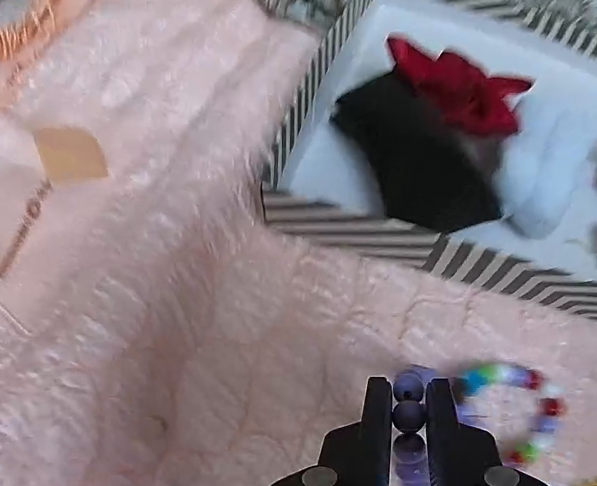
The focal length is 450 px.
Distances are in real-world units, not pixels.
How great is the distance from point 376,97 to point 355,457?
0.181 metres

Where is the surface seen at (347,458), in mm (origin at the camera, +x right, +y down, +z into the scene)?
(9, 43, 83)

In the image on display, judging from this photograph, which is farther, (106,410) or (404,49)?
(404,49)

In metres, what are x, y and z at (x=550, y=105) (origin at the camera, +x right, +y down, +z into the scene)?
(0.137, -0.082, 0.216)

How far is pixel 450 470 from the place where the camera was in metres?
0.075

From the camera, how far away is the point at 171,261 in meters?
0.179

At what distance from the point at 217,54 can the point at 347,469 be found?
276 mm

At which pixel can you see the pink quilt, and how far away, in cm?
(122, 320), 16.0 cm

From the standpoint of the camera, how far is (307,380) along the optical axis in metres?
0.173

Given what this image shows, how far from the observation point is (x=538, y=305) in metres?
0.190

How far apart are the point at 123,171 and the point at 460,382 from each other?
204mm

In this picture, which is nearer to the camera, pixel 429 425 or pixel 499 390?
pixel 429 425

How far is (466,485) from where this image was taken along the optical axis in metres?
0.071

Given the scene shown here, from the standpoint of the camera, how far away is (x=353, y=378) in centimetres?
17.3

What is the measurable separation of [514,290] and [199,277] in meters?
0.141

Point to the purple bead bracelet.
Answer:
(408, 415)

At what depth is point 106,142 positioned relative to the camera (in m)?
0.249

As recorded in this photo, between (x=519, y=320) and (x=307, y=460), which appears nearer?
(x=307, y=460)

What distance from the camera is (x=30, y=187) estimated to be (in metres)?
0.233
